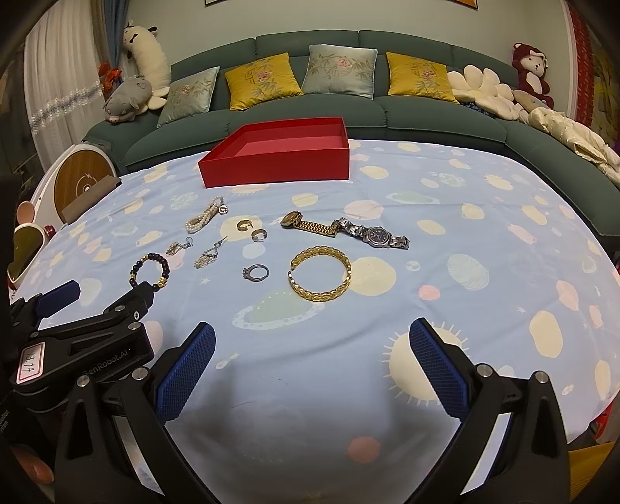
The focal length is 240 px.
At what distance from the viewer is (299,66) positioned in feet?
3.832

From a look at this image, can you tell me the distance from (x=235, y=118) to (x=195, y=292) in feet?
3.415

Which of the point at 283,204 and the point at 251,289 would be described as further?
the point at 283,204

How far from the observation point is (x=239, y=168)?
0.340 metres

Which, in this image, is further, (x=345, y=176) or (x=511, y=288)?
(x=345, y=176)

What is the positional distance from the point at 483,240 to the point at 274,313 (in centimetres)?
24.1

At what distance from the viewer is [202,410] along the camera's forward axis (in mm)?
126

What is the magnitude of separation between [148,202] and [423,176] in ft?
1.609

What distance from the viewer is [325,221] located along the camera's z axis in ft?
0.885

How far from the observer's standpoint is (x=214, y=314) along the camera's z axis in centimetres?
18.8

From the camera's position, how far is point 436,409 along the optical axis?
0.375ft

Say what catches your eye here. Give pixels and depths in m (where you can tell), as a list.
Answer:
- gold cuff (321, 278): 0.209 m
- ring (255, 273)

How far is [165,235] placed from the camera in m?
0.284

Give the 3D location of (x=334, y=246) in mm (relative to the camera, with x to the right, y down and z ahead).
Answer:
(25, -5, 238)

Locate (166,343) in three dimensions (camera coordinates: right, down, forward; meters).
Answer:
(-0.123, 0.078, 0.166)

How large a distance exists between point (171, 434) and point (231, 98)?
1501mm

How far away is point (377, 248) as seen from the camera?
0.232 metres

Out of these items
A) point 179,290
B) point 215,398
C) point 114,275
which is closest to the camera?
point 215,398
